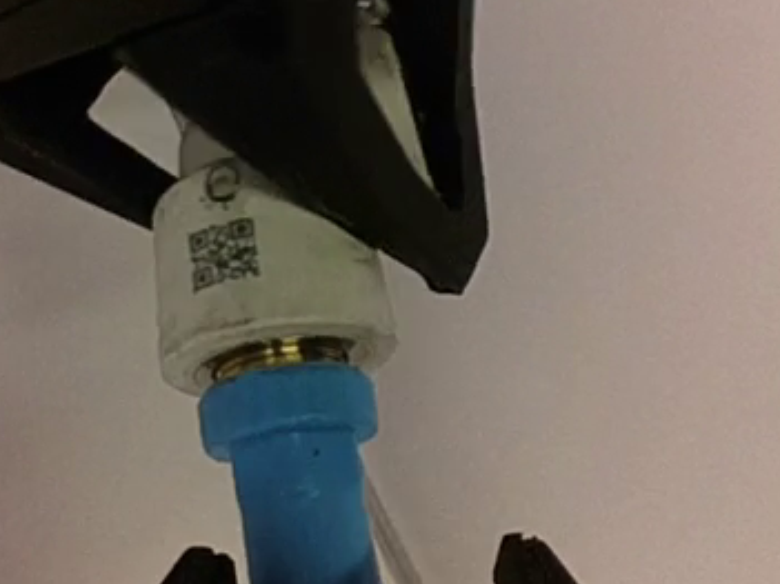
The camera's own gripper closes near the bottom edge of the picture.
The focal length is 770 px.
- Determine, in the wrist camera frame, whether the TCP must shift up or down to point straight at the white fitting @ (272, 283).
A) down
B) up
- B)
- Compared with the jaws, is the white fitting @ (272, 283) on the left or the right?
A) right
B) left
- B)
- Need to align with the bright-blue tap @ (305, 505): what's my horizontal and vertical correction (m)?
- left by 0.010 m, up by 0.006 m
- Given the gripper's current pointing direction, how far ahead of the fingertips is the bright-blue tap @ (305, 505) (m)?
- 0.008 m
